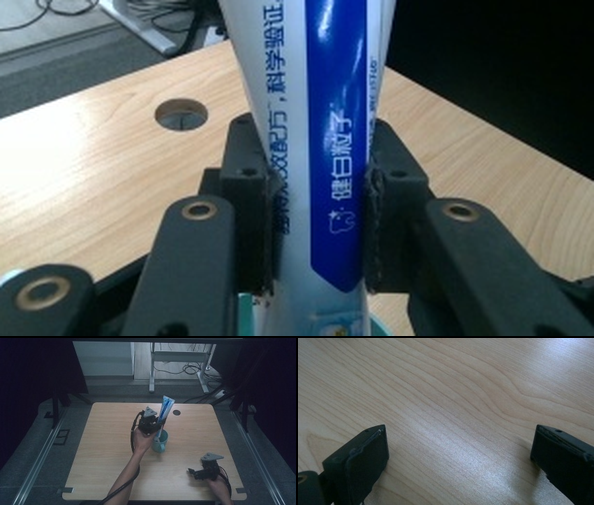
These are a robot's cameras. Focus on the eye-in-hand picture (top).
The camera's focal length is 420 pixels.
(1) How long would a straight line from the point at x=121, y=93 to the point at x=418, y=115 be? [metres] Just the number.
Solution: 0.298
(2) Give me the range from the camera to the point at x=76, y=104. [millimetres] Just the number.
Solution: 372
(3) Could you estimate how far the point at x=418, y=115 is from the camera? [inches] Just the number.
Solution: 17.5
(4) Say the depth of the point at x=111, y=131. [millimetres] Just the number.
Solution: 355
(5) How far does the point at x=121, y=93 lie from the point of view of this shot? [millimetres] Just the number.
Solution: 392
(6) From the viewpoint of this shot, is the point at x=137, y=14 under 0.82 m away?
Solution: No.
